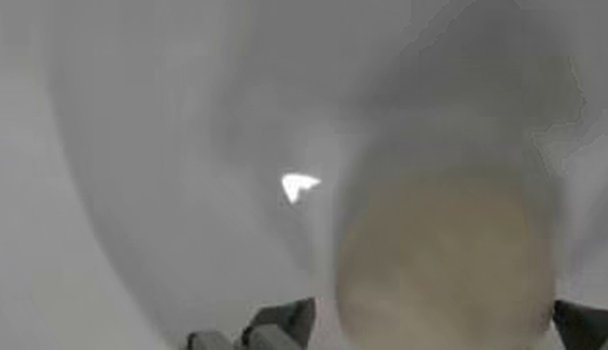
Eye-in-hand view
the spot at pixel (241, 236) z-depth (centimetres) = 25.1
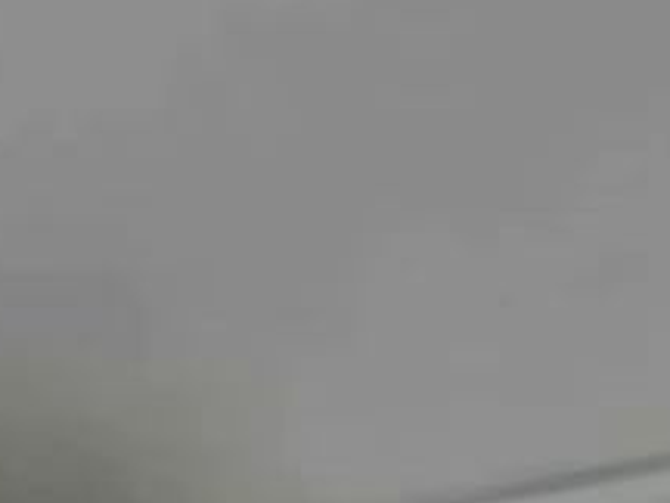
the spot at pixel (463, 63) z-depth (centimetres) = 63.3
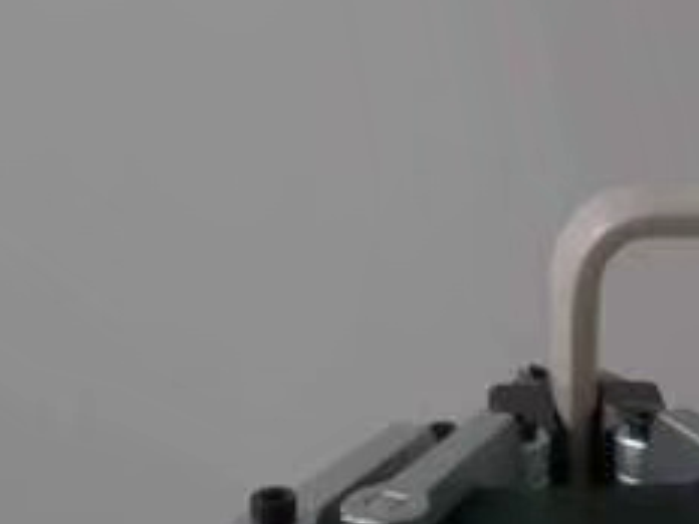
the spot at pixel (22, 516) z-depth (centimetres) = 71.7
